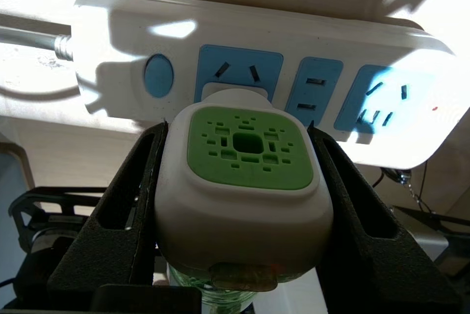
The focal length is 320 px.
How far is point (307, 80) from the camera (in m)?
0.145
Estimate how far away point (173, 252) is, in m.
0.082
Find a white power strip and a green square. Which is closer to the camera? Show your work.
White power strip: pixel (357, 74), depth ≈ 14.4 cm
Green square: pixel (248, 152), depth ≈ 9.5 cm
Compare the depths: 9.5 < 14.4
Closer: green square
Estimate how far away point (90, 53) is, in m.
0.142
